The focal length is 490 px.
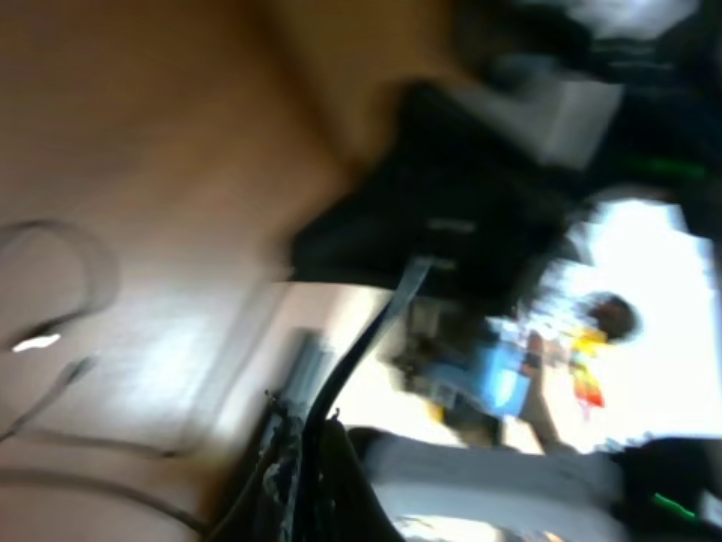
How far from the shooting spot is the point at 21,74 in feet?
1.231

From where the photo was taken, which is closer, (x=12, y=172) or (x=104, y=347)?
(x=12, y=172)

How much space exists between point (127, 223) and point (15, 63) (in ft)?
0.509

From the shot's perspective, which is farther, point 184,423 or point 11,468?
point 184,423

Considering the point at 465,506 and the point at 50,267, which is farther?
the point at 465,506

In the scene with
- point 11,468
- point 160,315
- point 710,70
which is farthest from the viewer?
point 160,315

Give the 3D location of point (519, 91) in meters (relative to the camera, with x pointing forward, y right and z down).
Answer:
(0.178, 0.056, -0.064)

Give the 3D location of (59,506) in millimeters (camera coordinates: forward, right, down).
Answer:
(357, -234, 183)

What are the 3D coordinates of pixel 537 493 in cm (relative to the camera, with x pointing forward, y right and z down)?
(39.3, 13.8, 17.4)

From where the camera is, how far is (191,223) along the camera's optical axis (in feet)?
1.686

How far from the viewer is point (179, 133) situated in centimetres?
51.6

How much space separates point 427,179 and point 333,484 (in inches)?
5.07

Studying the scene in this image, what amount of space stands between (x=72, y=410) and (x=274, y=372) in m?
0.256

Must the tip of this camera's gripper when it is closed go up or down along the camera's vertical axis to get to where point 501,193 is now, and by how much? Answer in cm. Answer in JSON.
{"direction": "up", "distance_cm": 6.1}

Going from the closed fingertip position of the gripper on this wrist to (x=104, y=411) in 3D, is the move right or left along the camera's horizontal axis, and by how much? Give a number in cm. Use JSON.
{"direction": "left", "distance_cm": 21.0}

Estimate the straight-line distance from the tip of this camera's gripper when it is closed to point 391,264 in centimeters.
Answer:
9.8

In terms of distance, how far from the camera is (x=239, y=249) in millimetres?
576

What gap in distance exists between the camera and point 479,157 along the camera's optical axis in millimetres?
180

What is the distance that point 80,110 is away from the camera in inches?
16.39

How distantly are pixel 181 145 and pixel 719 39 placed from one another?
463mm

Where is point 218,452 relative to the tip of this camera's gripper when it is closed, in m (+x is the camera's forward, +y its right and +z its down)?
(0.409, -0.141, 0.158)

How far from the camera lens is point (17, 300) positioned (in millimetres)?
350

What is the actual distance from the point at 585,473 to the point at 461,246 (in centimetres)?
29.5

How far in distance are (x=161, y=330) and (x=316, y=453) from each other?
43.0cm

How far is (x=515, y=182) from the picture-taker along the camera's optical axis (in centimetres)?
17.9

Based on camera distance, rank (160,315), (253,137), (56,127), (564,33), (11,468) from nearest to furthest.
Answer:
(564,33) → (11,468) → (56,127) → (160,315) → (253,137)

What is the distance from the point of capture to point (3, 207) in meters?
0.350
